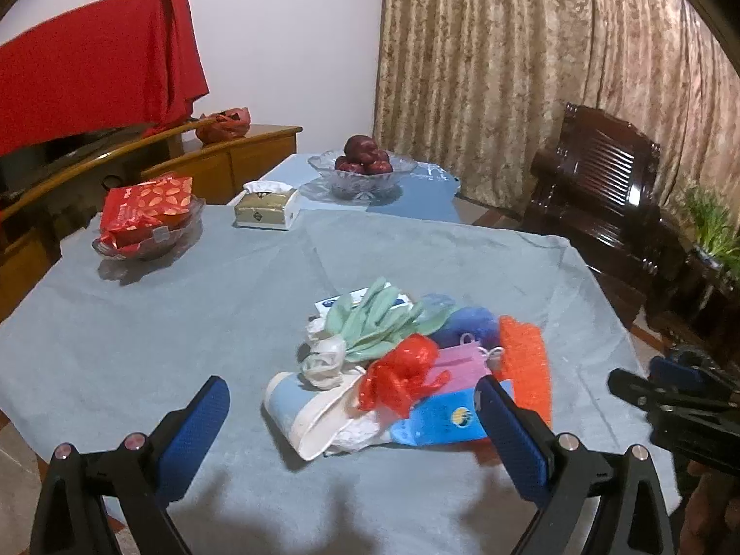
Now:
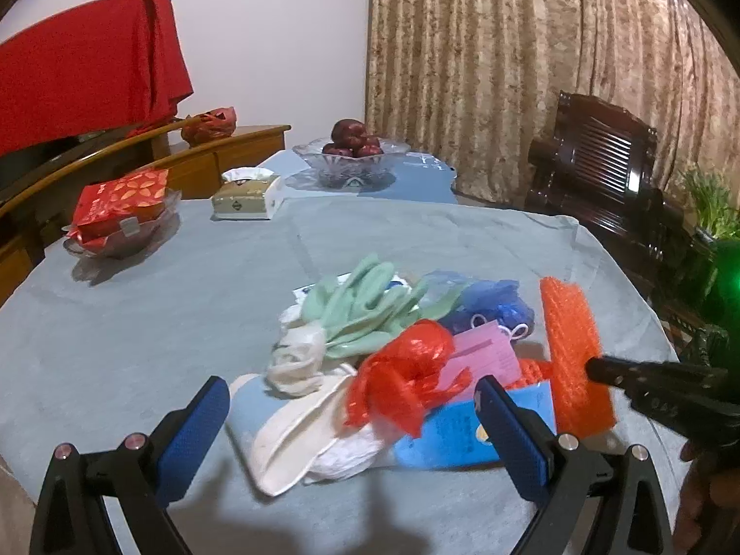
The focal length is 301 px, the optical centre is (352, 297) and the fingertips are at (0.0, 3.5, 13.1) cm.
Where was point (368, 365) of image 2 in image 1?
[373, 367]
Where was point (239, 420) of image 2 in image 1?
[279, 406]
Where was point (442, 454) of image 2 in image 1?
[426, 434]
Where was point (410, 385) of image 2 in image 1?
[404, 382]
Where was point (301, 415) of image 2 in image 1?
[329, 402]
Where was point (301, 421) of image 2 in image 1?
[329, 407]
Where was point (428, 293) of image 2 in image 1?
[424, 311]
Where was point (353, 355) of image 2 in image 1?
[365, 360]
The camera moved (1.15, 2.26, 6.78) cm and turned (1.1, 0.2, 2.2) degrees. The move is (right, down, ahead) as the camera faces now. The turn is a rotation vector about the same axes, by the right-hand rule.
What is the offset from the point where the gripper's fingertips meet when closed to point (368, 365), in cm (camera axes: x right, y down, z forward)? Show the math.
In image 1: (373, 367)
Lens distortion: small
With the camera's turn undone = (373, 367) rotated by (-1.1, -0.2, -2.2) degrees = (375, 372)
Parallax in x = 375 - 368 = 7 px, too small to triangulate
Estimated depth ≈ 15.9 cm
Right of the camera = (x - centre x) × depth / focal length = (368 - 352) × 15.9 / 301 = 0.8 cm
Down from the camera = (y - centre y) × depth / focal length = (365 - 297) × 15.9 / 301 = 3.6 cm
Offset = (right, down, depth) - fingertips = (0.8, 3.6, 15.9) - (0.0, 3.5, 13.1) = (0.8, 0.1, 2.8) cm
Between the fingers? no
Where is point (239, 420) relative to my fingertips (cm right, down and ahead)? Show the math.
In image 1: (279, 406)
Lens distortion: too large to triangulate
Estimated depth ≈ 16.0 cm
Right of the camera ≈ -6.8 cm
Down from the camera ≈ 7.3 cm
Offset = (right, down, depth) - fingertips = (-6.8, 7.3, 16.0) - (0.0, 3.5, 13.1) = (-6.8, 3.8, 2.9) cm
Between the fingers? no
